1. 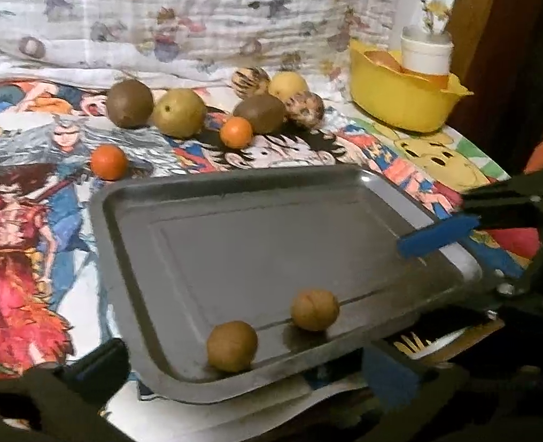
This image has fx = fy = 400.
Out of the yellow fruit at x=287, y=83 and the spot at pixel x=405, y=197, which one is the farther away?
The yellow fruit at x=287, y=83.
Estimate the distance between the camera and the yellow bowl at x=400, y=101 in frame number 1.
Approximately 56.0 cm.
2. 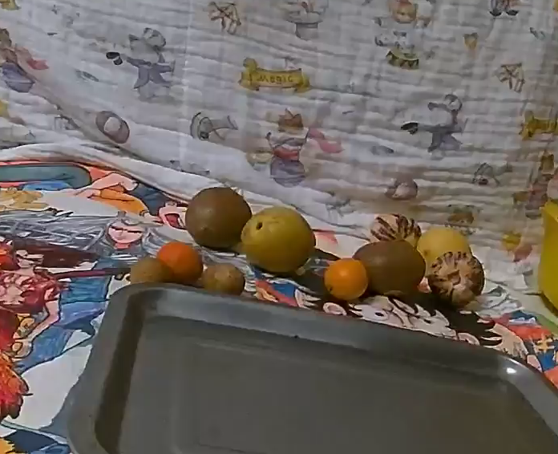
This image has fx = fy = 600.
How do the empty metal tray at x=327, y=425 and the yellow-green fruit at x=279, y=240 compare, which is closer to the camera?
The empty metal tray.
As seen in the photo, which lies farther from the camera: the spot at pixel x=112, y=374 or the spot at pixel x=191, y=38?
The spot at pixel x=191, y=38.
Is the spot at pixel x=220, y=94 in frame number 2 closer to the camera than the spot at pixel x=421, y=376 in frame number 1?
No.
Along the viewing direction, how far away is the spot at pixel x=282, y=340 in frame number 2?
Approximately 36.7 cm.
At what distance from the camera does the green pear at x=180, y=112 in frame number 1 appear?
Approximately 38.7 cm.
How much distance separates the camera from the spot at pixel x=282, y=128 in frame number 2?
Approximately 60.9 cm.
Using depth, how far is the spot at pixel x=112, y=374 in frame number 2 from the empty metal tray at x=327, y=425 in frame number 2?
Approximately 11.2 cm.
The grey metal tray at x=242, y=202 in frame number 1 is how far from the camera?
Approximately 34.8 cm.
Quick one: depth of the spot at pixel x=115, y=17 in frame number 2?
Approximately 56.4 cm.
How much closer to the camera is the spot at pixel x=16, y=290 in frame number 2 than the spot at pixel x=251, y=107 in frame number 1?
11.2 cm.
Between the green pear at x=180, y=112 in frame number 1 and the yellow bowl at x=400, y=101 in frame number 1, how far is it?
Approximately 34.3 cm.
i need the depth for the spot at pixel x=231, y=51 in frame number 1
Approximately 54.3 cm.
